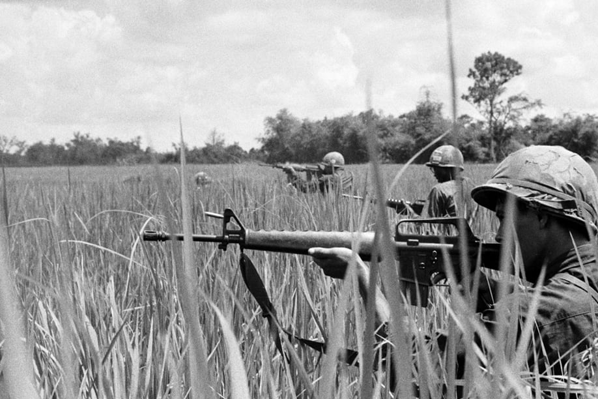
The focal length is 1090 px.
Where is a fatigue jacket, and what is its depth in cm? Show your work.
Location: (557, 310)
Edge pixels: (527, 359), (593, 253)
Apparent size = √((593 - 527)² + (359 - 253)²) = 125 px
Physical size ≈ 27.1 cm
Depth = focal length × physical size / apparent size = 1090 × 27.1 / 125 = 236.3 cm
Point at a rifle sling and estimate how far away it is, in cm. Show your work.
Location: (272, 313)
Edge pixels: (239, 268), (356, 365)
Apparent size = √((356 - 239)² + (365 - 268)²) = 152 px
Physical size ≈ 35.0 cm
Depth = focal length × physical size / apparent size = 1090 × 35.0 / 152 = 251.0 cm
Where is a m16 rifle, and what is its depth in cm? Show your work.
Location: (409, 242)
Edge pixels: (143, 233), (496, 255)
Apparent size = √((496 - 143)² + (255 - 233)²) = 354 px
Physical size ≈ 81.8 cm
Depth = focal length × physical size / apparent size = 1090 × 81.8 / 354 = 251.9 cm
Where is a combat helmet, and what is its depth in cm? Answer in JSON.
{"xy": [547, 184], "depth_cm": 247.3}
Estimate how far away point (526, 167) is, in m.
2.520
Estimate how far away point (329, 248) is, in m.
2.529
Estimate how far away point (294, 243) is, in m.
2.568
